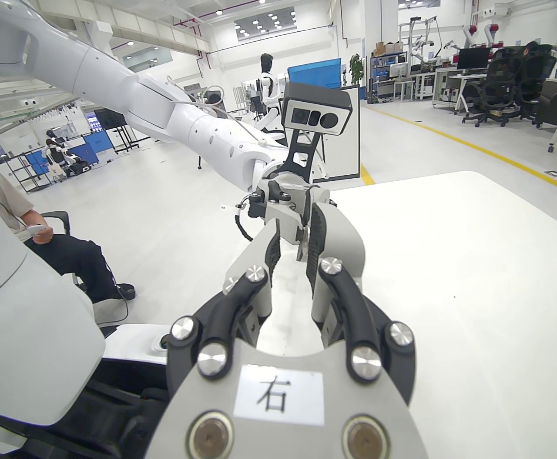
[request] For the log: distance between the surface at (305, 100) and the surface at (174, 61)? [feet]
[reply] 24.7 feet.
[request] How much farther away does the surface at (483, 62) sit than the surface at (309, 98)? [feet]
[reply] 9.4 feet.
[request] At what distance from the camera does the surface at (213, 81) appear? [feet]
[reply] 19.3 feet.
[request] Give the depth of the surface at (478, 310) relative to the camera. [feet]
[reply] 0.8 feet.
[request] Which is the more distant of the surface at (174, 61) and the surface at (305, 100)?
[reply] The surface at (174, 61).
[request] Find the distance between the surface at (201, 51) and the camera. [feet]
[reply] 18.4 feet.
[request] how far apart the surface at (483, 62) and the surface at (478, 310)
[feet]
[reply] 16.0 feet.
